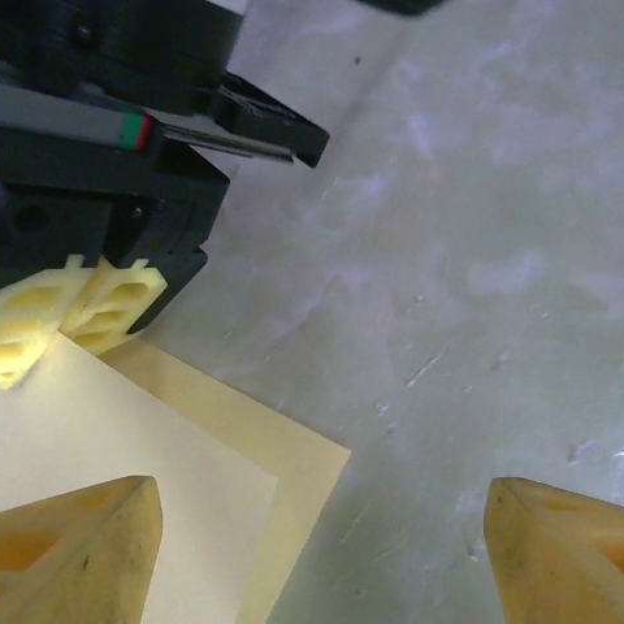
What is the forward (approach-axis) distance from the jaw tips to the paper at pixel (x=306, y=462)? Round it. 4 cm.
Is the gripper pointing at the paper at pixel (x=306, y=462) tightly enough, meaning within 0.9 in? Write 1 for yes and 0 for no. 0
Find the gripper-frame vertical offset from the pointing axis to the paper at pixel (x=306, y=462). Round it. 4 cm down.
